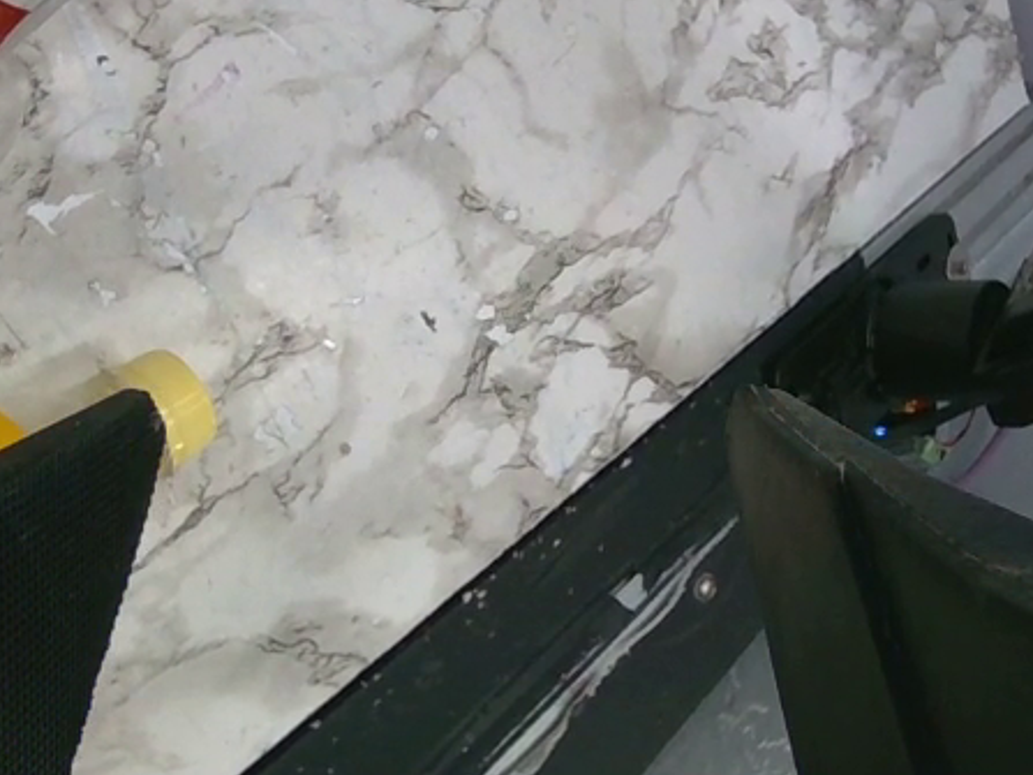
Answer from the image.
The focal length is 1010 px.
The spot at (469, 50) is zero millimetres above the table.
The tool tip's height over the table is one hundred sixty-two millimetres.
